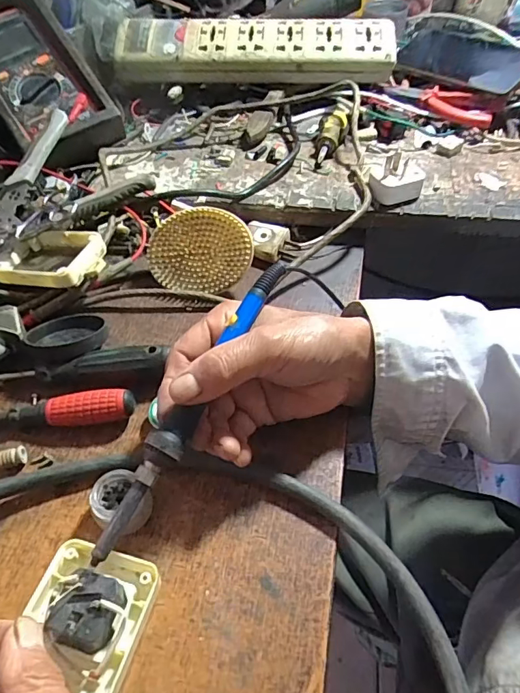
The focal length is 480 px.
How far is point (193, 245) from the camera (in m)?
0.420
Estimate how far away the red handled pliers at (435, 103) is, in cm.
58.3
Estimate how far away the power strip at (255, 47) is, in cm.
61.9
